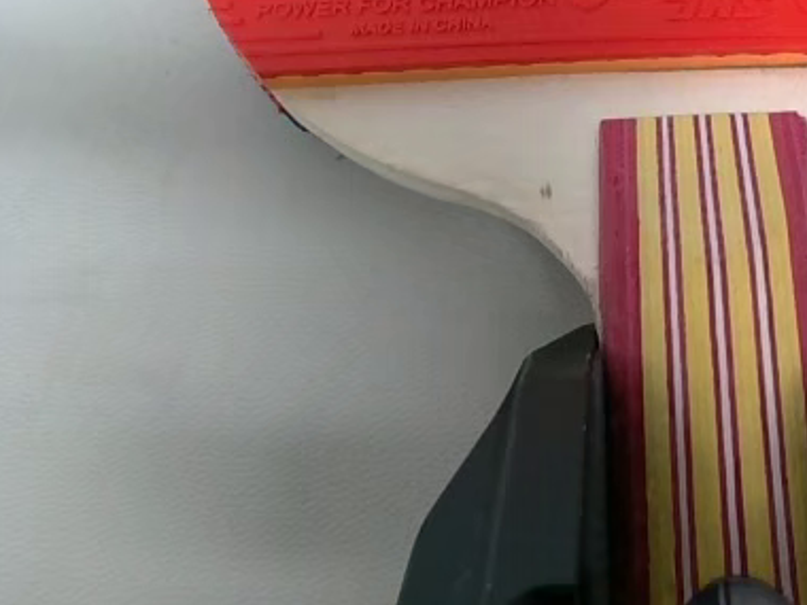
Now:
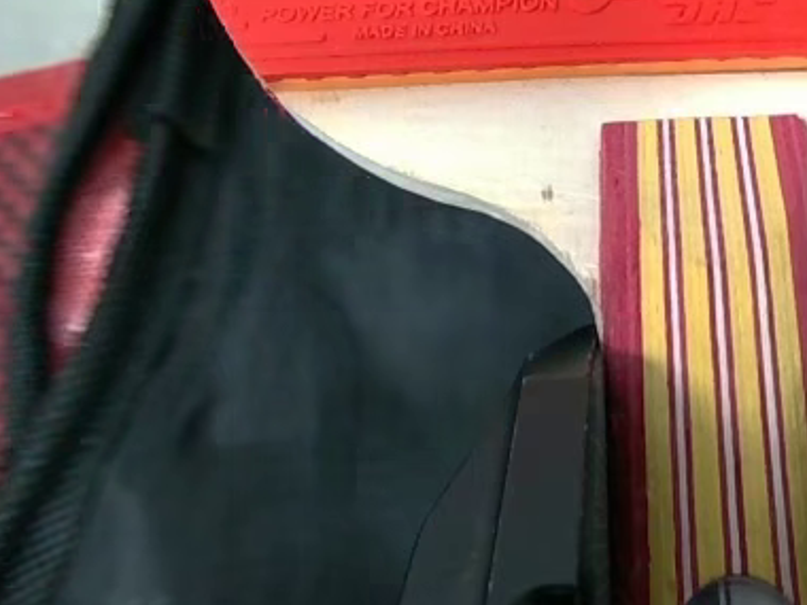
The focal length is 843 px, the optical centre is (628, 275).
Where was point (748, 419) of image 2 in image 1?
moved
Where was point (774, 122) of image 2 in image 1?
moved
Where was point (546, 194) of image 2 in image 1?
moved
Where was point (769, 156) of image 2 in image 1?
moved
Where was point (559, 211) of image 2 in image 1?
moved
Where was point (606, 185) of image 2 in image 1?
moved
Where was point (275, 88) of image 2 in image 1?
moved
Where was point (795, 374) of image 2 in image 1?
moved
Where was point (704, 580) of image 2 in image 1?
moved
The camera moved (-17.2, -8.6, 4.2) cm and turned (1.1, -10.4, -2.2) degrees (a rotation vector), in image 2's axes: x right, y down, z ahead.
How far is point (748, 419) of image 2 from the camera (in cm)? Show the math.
Same point in image 1: it moved, so can't triangulate
Estimated depth ≈ 8.3 cm
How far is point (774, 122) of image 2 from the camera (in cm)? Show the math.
Same point in image 1: it moved, so can't triangulate
Estimated depth ≈ 10.4 cm
